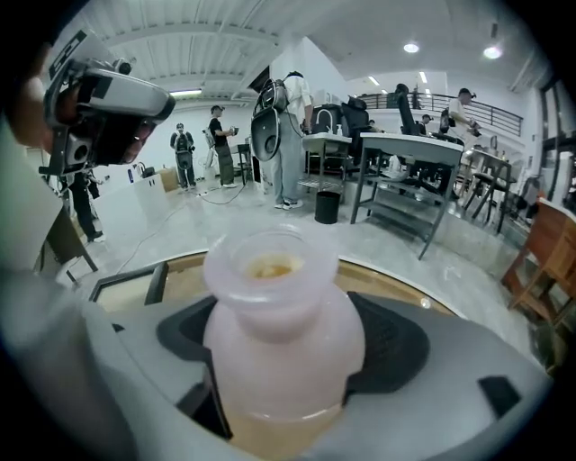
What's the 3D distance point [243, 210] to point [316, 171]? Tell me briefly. The segment joining point [243, 210] and point [316, 171] has a length of 4.0 feet.
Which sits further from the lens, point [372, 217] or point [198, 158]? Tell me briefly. Of point [198, 158] and point [372, 217], the more remote from the camera is point [198, 158].
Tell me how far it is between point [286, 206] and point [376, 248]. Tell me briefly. The distance from point [286, 206] to point [376, 248] is 3.2 feet.
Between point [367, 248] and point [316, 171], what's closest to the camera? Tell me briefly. Between point [367, 248] and point [316, 171], the one more in the foreground is point [367, 248].
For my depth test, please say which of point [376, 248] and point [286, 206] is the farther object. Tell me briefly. Of the two, point [376, 248] and point [286, 206], the farther is point [286, 206].
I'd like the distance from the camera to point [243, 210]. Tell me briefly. Point [243, 210] appears at a camera distance of 5.1 feet.
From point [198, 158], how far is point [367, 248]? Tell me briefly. Taking depth into account, point [198, 158] and point [367, 248] are 17.4 feet apart.
